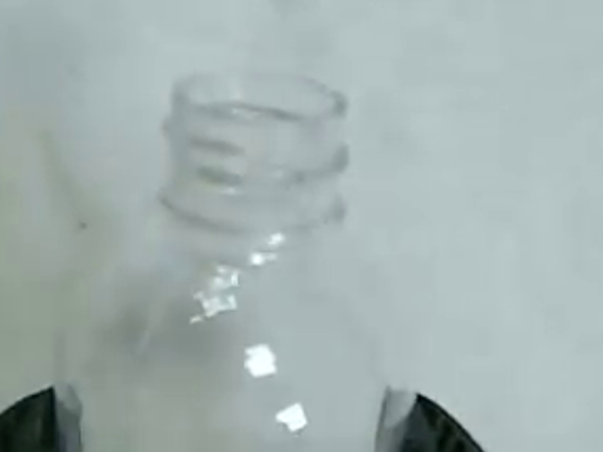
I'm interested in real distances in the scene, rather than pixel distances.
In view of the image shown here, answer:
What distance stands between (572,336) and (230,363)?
0.190 ft

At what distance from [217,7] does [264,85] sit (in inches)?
0.53

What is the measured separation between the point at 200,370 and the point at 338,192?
36 mm

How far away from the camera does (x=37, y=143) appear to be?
0.150 metres

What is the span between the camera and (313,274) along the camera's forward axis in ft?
0.496

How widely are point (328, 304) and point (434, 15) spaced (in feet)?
0.153

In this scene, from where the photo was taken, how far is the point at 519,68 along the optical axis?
153 mm

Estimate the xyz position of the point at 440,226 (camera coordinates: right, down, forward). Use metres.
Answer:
(0.022, 0.000, 0.156)

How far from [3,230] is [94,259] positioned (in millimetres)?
15

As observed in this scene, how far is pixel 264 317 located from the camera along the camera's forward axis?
147mm

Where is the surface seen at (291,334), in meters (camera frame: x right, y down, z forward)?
(-0.001, 0.017, 0.148)

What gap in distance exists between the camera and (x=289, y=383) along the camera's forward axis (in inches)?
5.74

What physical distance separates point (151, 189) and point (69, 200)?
1.3 cm

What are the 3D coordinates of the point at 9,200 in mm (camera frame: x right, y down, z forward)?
(-46, -4, 151)

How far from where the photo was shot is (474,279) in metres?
0.158

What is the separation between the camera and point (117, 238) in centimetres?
15.1

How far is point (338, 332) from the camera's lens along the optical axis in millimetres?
152

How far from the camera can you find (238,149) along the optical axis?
15.0 centimetres
